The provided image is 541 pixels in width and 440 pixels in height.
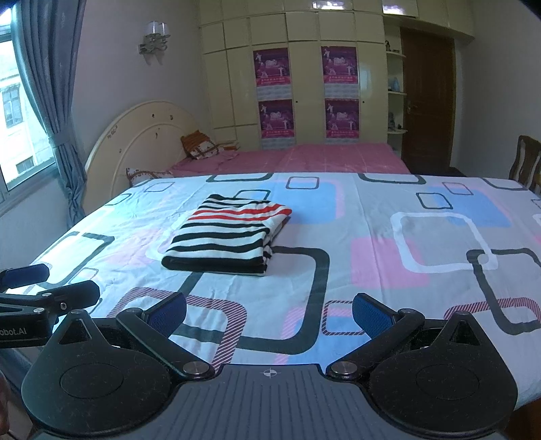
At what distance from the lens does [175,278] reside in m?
0.46

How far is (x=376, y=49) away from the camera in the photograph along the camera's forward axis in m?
2.06

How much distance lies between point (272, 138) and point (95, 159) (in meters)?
2.09

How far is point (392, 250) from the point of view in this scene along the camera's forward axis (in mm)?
479

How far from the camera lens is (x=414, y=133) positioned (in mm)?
2866

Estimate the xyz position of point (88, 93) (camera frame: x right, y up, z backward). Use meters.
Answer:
(-1.121, 0.854, -1.062)

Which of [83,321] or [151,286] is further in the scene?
[151,286]

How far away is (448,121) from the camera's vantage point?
104.92 inches

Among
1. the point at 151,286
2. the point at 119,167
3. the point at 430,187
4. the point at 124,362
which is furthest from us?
the point at 119,167

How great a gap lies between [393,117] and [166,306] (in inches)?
137.07

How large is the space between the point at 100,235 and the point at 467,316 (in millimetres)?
815

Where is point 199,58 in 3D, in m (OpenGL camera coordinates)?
(-0.818, 1.983, -2.277)

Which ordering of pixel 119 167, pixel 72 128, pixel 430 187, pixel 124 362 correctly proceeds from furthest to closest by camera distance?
pixel 119 167, pixel 72 128, pixel 430 187, pixel 124 362

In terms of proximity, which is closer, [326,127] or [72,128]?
[72,128]

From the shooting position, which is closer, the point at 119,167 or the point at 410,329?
the point at 410,329

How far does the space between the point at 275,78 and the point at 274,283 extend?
2.71 meters

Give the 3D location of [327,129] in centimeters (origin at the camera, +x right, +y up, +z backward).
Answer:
(64.5, 118.5, -268.8)

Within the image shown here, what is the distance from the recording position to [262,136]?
284.5 cm

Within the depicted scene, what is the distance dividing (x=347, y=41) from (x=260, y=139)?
1.59 m

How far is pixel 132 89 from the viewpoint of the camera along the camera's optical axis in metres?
1.44

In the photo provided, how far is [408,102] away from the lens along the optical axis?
2.65 metres

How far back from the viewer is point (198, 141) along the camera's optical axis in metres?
2.25

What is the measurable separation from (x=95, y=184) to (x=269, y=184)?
1091 mm
